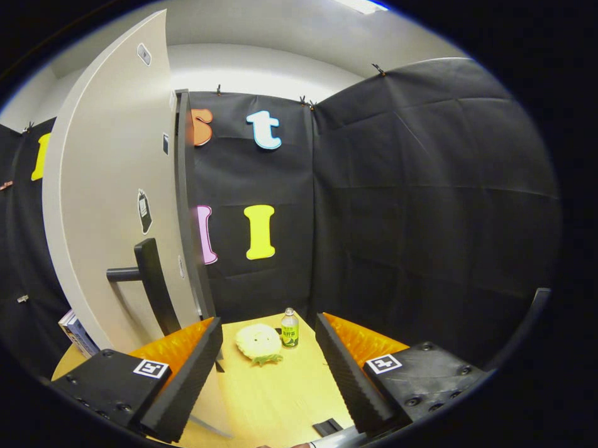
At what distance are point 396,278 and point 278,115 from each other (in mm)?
1129

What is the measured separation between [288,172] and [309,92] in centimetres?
72.7

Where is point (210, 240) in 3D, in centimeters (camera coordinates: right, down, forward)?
(-41.9, 9.2, 91.9)

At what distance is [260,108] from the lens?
0.977 metres

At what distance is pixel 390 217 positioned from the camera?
0.804 meters

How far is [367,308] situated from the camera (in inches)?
35.27

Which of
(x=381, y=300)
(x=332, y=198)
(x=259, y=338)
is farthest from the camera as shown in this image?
(x=332, y=198)

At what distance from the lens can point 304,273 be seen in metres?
1.191

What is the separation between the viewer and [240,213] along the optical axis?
97.8 centimetres

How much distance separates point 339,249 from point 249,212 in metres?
0.504

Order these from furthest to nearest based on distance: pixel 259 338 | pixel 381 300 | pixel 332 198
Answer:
pixel 332 198 → pixel 381 300 → pixel 259 338

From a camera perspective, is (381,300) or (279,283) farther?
(279,283)

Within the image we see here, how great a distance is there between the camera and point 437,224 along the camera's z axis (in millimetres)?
629

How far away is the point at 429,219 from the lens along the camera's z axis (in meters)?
0.658

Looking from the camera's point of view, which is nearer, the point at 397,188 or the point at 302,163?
the point at 397,188

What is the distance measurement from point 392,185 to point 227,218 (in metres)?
0.763

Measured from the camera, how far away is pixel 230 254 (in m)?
0.971

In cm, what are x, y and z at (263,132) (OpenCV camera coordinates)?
(-16.9, -56.0, 99.0)

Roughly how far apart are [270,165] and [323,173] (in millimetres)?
289

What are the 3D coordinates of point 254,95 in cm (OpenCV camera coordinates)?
(-21.6, -85.9, 95.8)

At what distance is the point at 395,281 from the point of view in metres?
0.783

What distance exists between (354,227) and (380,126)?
21.67 inches

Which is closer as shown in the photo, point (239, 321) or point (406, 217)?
point (406, 217)
